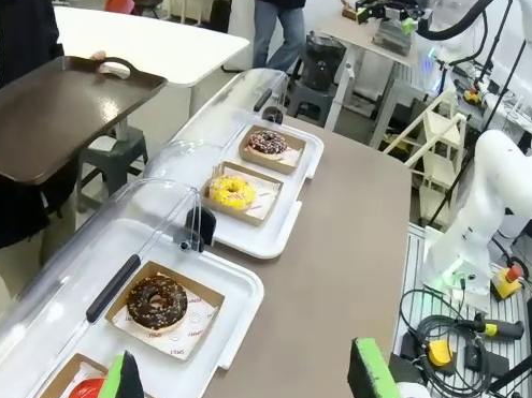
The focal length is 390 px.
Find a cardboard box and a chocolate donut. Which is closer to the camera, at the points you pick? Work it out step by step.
Cardboard box: pixel (246, 217), depth ~ 73.8 cm
Chocolate donut: pixel (155, 314), depth ~ 57.1 cm
Comparison: 57.1 < 73.8
Closer: chocolate donut
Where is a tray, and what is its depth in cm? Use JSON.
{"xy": [29, 127], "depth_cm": 60.3}
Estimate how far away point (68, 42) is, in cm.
131.8
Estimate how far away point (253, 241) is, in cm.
71.7
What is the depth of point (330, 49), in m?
2.44
